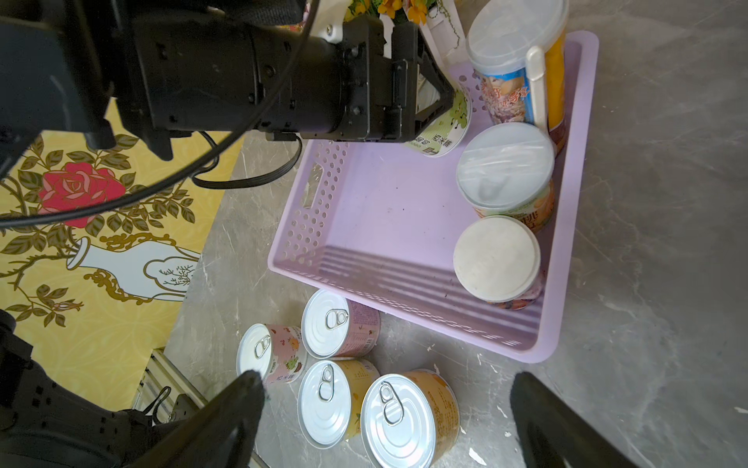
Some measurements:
Which way is the small white-lidded can located at x=341, y=325 from the gripper, left or right? Tell me briefly.
Answer: left
The small white-lidded can located at x=341, y=325 — how far ahead of the fingertips along the approach axis? Report lengths in m. Tell me briefly.
Answer: Something like 0.158 m.
